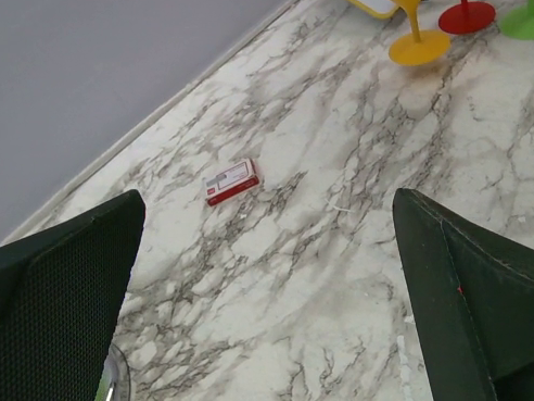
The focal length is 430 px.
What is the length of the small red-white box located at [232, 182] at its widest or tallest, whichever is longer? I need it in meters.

0.068 meters.

